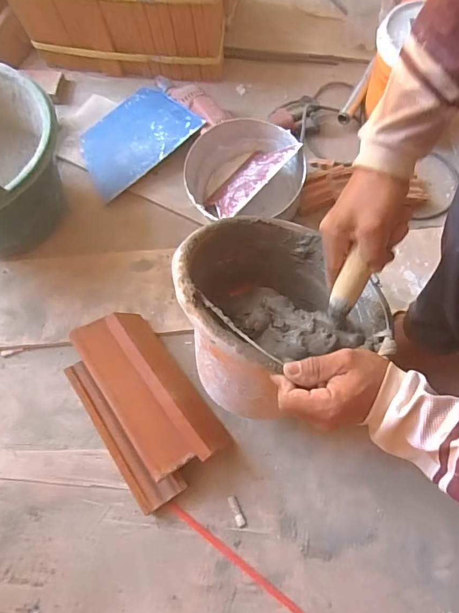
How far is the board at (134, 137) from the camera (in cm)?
74.3
